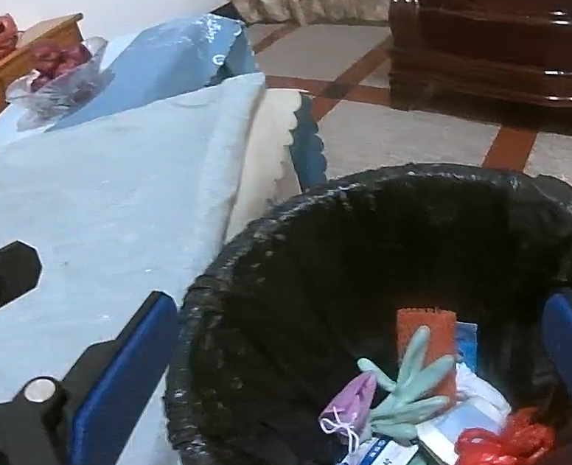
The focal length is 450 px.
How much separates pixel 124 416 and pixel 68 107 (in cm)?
90.9

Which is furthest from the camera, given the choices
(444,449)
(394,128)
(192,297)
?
(394,128)

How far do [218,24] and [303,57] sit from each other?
950 millimetres

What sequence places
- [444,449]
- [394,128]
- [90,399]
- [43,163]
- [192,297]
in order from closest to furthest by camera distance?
[90,399] < [192,297] < [444,449] < [43,163] < [394,128]

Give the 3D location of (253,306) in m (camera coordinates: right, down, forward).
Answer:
(-0.028, 0.062, 0.381)

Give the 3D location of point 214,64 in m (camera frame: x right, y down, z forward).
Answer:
(-0.193, -0.419, 1.089)

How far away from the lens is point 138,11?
6.932ft

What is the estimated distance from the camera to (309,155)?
0.700 m

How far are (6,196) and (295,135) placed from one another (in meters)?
0.489

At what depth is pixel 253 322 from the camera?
0.379m

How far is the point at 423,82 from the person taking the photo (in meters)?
1.320

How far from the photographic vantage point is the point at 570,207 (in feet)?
0.977

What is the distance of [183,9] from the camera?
7.682 ft

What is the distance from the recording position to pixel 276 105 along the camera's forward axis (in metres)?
0.635

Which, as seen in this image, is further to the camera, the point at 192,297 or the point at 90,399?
the point at 192,297

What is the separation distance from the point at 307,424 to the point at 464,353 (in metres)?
0.182

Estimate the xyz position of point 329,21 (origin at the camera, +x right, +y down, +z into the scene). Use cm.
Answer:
(21.9, -115.9, 229.5)

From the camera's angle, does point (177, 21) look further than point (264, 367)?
Yes

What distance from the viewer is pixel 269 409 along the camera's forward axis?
1.220 ft

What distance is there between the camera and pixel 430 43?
1.219 m

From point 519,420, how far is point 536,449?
0.038 metres

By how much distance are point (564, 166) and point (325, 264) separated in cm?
94.7

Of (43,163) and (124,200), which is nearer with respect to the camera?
(124,200)
